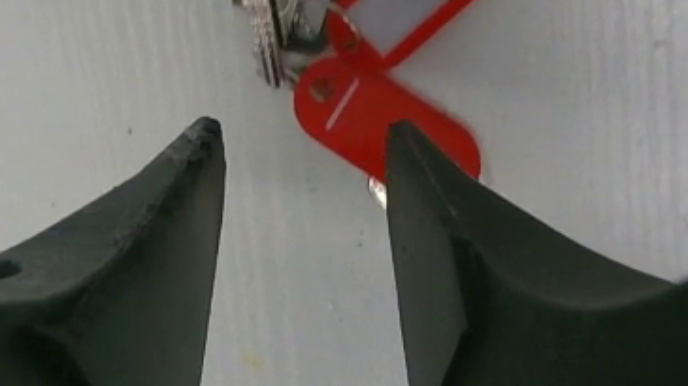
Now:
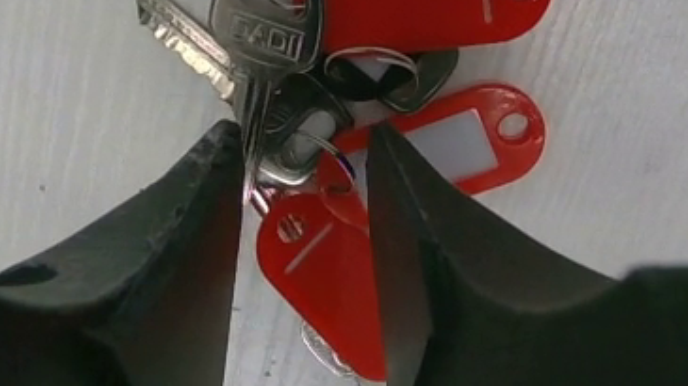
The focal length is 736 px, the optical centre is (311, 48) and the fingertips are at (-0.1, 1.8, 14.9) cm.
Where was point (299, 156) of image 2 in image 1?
[312, 23]
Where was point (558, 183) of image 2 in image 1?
out of view
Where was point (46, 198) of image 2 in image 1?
[135, 140]
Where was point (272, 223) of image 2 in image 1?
[304, 89]
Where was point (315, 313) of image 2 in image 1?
[361, 156]
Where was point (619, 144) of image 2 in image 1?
out of view
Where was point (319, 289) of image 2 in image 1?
[361, 136]
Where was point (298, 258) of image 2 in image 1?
[335, 114]
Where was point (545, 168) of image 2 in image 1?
out of view
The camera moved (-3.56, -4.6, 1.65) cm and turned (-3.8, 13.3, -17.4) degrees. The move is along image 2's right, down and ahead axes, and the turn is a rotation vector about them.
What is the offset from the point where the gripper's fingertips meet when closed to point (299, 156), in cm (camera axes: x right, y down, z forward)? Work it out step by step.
In image 1: (312, 23)
Lens distortion: small
With the camera's turn undone = (312, 23) rotated by (3.8, -13.3, 17.4) degrees = (156, -52)
Disparity in y = -52 - 156 = -208 px
Pixels from centre = -52 - 48 = -100 px
Depth = (focal length * move down - pixels from centre * move ahead) / disparity = (736 * (-4.6) - (-100) * 1.65) / (-208) = (-3385.6 - (-165)) / (-208) = -3220.6 / (-208) = 15.5 cm
Right of the camera = (x - centre x) * depth / focal length = (299 - 311) * 15.5 / 736 = -0.3 cm
Down from the camera = (y - centre y) * depth / focal length = (156 - 48) * 15.5 / 736 = 2.3 cm
From the fingertips = (right, down, depth) - fingertips = (-0.3, 2.3, 15.5) - (-0.1, 1.8, 14.9) = (-0.2, 0.5, 0.6) cm
Between the fingers? yes
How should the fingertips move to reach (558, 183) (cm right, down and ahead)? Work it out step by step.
In image 1: out of view, so can't triangulate
Estimated depth ≈ 15.4 cm
Right of the camera = (x - centre x) * depth / focal length = (558 - 311) * 15.4 / 736 = 5.2 cm
Down from the camera = (y - centre y) * depth / focal length = (183 - 48) * 15.4 / 736 = 2.8 cm
From the fingertips = (right, down, depth) - fingertips = (5.2, 2.8, 15.4) - (-0.1, 1.8, 14.9) = (5.3, 1.0, 0.5) cm
Between the fingers? no
